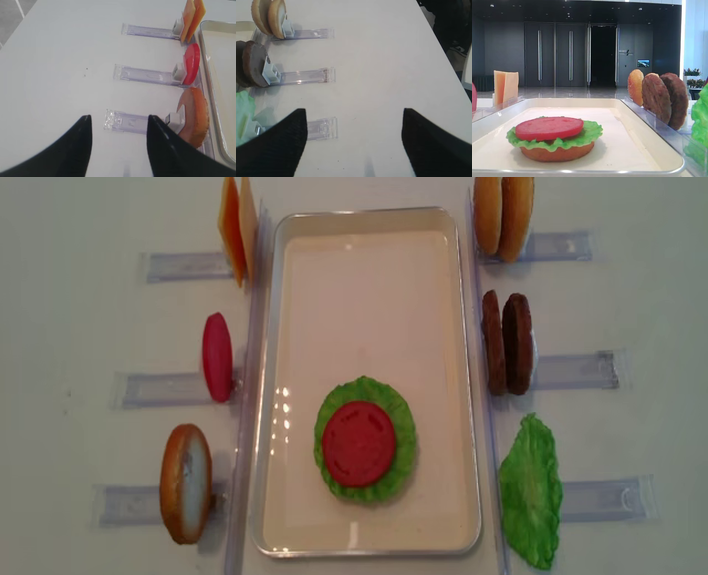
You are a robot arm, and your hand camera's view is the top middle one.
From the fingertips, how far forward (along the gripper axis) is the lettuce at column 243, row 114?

14.6 cm

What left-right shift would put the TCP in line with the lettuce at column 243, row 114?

17.6 cm left

